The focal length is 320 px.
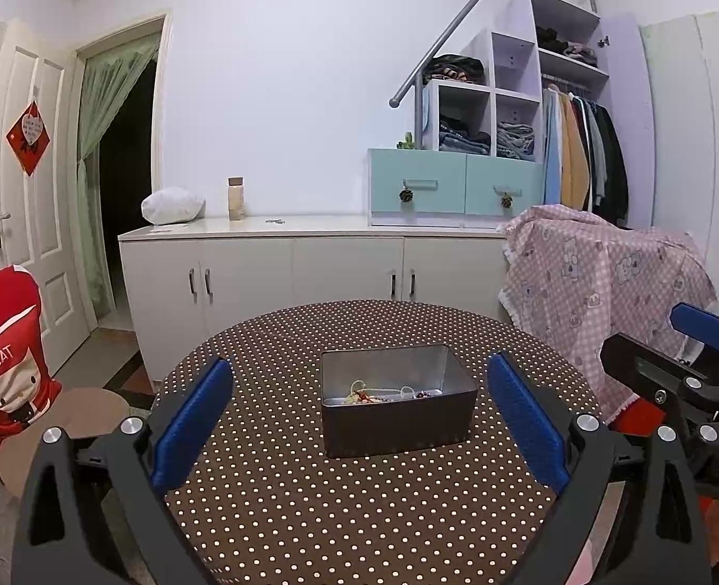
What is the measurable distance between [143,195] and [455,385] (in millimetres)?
2257

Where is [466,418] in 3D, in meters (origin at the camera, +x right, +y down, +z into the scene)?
(0.100, 0.120, 0.278)

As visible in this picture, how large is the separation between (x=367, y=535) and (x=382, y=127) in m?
1.537

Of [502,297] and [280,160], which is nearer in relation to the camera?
[502,297]

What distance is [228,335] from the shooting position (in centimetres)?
50.0

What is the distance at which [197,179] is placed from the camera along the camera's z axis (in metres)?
1.437

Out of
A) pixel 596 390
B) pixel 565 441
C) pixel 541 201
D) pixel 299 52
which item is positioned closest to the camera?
pixel 565 441

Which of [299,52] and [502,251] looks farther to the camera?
[299,52]

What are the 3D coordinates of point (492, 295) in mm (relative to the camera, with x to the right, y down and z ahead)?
(520, 19, 1198)

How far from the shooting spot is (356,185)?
1.484m

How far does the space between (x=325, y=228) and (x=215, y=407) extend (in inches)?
42.34

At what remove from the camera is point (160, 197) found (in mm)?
1243

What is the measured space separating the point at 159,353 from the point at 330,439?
1.306 meters

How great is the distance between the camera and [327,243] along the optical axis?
110.7cm

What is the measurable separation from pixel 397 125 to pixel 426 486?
4.917ft

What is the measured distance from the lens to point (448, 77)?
105.3 cm

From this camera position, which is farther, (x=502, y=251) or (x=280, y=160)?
(x=280, y=160)

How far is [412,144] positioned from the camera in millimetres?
1196

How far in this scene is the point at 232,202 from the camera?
1.355 m

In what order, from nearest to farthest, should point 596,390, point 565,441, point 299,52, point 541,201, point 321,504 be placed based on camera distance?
point 565,441 → point 321,504 → point 596,390 → point 541,201 → point 299,52

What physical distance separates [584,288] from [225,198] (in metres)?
1.562

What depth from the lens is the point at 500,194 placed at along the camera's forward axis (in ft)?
3.816

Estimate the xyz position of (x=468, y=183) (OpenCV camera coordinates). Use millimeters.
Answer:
(421, -414, 1151)
